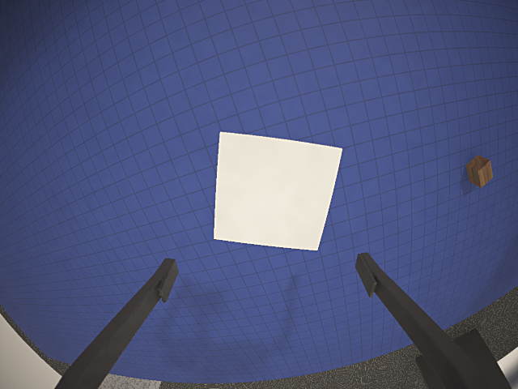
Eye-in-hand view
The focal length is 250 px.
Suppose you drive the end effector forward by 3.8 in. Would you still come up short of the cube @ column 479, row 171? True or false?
False
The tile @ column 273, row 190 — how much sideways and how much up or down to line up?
0.3 in to the right, 0.3 in up
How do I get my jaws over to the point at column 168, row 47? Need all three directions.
3.2 in to the left, 5.4 in up, 4.0 in forward
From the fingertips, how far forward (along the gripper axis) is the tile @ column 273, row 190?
3.8 in
